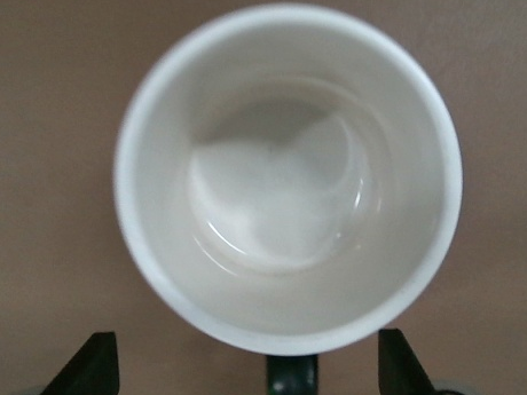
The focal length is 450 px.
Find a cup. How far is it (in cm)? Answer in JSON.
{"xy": [289, 156], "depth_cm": 20.9}
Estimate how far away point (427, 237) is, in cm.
20.0
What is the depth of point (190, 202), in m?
0.20
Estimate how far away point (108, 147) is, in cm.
21.1
